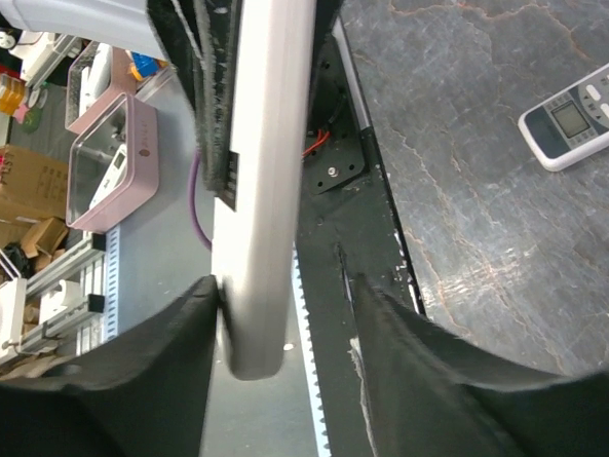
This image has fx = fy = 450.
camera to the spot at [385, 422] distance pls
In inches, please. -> About 3.8 in.
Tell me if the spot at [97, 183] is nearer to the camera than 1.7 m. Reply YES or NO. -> YES.
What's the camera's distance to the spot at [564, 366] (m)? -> About 0.308 m.
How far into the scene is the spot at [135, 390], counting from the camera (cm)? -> About 6.4 cm.
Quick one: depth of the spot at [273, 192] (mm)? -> About 119 mm.
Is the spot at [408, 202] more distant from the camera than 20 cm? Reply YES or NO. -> YES.
